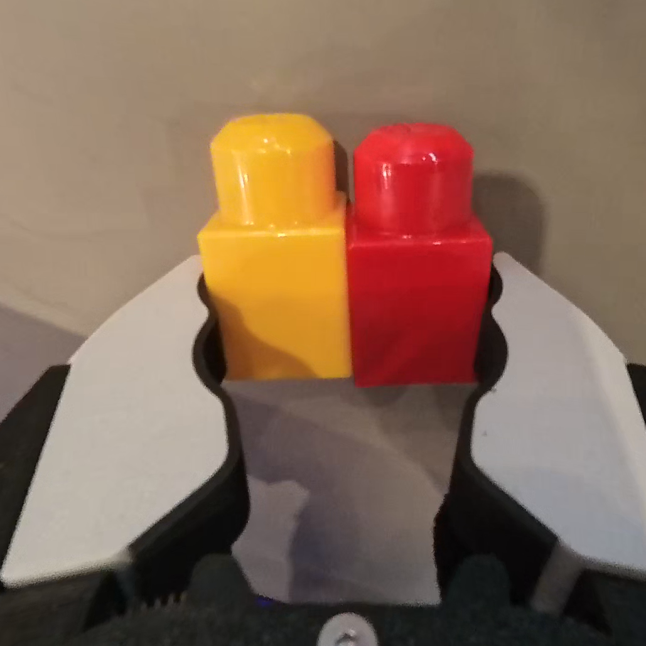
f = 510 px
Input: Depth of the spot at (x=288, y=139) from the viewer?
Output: 10.2 cm.
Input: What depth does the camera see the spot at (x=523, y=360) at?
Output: 8.9 cm.
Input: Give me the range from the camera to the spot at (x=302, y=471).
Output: 18.3 cm.
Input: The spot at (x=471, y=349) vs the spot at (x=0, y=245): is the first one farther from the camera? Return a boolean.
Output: False
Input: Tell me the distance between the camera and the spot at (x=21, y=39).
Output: 11.9 cm.
